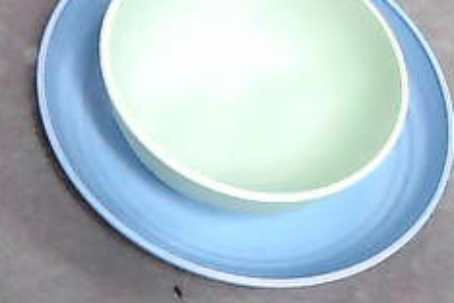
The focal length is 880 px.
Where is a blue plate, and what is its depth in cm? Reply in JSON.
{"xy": [324, 241], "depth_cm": 40.7}
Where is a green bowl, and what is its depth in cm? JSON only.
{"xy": [255, 78], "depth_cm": 44.2}
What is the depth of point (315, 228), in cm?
41.0
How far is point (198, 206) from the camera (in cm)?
39.6
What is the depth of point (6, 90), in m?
0.410
